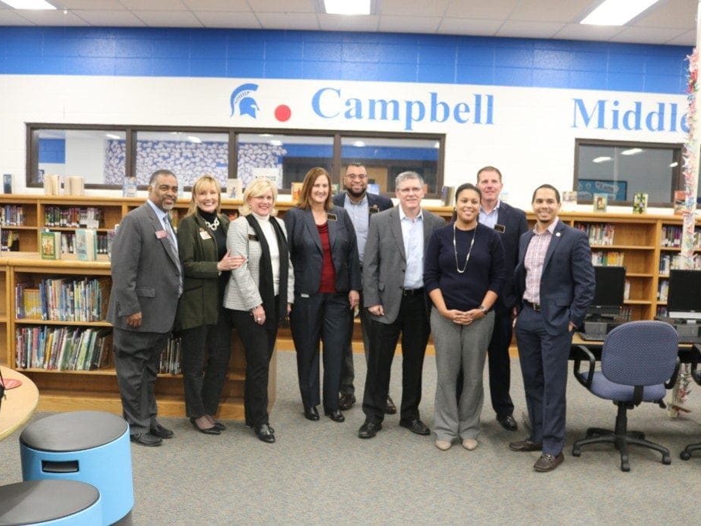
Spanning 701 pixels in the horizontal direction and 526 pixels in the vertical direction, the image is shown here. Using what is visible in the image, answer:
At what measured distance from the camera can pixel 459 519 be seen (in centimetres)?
284

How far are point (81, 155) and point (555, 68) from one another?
6.24 m

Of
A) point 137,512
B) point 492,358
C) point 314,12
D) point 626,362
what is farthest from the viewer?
point 314,12

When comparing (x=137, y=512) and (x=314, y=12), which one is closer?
(x=137, y=512)

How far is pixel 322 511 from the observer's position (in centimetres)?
289

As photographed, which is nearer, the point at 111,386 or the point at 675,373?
the point at 675,373

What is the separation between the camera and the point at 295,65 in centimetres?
716

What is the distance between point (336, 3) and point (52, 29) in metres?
3.74

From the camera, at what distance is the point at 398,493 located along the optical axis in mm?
3108

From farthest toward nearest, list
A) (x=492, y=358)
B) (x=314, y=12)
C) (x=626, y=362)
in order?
1. (x=314, y=12)
2. (x=492, y=358)
3. (x=626, y=362)

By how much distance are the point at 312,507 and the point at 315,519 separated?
0.39 ft

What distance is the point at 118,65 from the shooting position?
728 centimetres

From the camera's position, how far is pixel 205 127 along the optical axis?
726 centimetres

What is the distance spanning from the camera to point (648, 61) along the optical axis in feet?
23.3

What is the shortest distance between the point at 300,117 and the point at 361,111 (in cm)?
76

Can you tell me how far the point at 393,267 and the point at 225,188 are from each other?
423 cm

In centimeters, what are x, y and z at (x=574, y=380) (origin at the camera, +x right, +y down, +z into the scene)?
(219, 115, 558)

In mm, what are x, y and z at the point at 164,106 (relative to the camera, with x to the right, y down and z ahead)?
(-2324, -1951, 7252)

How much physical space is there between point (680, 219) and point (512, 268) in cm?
392

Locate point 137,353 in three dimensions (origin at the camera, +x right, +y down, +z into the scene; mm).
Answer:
(-1328, 561, 3624)

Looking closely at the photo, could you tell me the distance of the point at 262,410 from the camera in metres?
3.85

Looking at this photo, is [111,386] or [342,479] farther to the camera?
[111,386]

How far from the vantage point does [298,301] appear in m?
4.02
